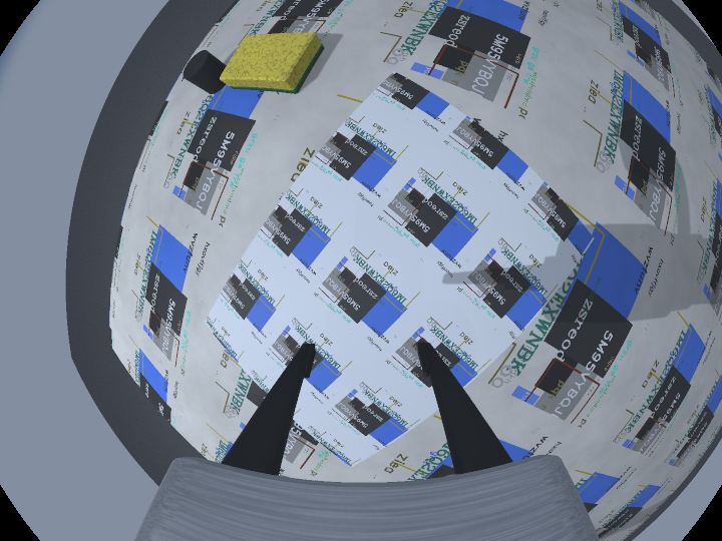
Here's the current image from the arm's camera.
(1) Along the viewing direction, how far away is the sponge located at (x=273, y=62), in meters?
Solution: approximately 0.170 m
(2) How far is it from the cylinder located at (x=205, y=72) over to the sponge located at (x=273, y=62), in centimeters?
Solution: approximately 8.7 cm
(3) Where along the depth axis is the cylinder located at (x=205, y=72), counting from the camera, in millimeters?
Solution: approximately 180 mm
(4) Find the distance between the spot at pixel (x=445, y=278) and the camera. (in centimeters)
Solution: approximately 17.7 cm
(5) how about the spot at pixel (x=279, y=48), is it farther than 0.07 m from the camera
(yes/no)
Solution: yes
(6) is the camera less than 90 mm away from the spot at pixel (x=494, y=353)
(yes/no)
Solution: no
